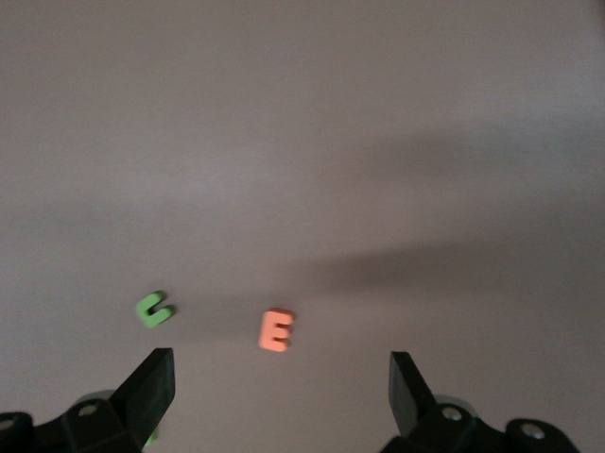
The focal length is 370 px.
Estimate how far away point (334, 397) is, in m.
0.294
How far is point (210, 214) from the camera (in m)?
0.281
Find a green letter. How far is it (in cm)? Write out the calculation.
Location: (146, 309)
Opposite edges: (147, 297), (162, 322)
Apparent size = sqrt((162 - 147)**2 + (322 - 297)**2) = 29 px
Real size ~ 2.4 cm
Distance from the camera = focal length * real size / apparent size = 370 * 2.4 / 29 = 30.6 cm
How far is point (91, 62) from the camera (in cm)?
27.2
